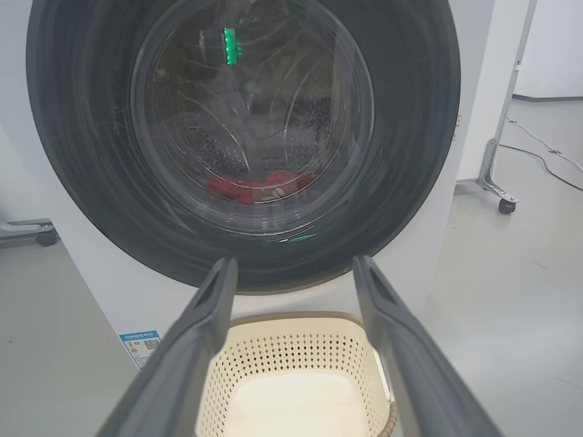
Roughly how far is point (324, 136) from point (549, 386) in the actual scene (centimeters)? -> roughly 57.1 centimeters
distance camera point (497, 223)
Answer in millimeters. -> I'd say 936 millimeters.
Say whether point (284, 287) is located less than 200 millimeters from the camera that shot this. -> no
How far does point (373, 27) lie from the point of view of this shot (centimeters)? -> I'd say 29.2 centimeters.
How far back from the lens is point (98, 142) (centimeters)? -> Approximately 31.4 centimeters.
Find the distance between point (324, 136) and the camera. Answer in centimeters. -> 40.9 centimeters.
